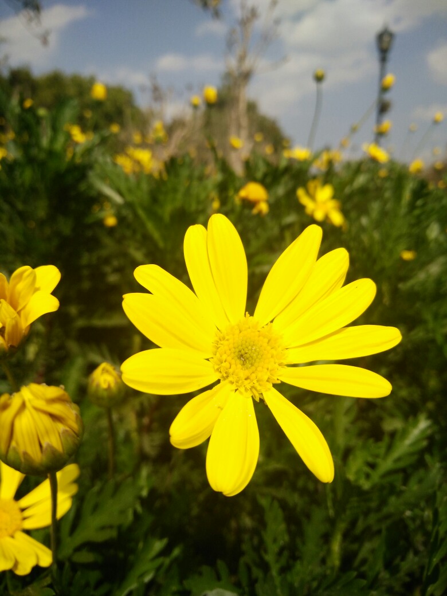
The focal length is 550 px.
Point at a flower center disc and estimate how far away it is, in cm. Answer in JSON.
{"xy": [249, 356], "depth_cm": 11.0}
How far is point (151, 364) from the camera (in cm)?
9.1
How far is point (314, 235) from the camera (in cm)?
10.5
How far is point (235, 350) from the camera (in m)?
0.112
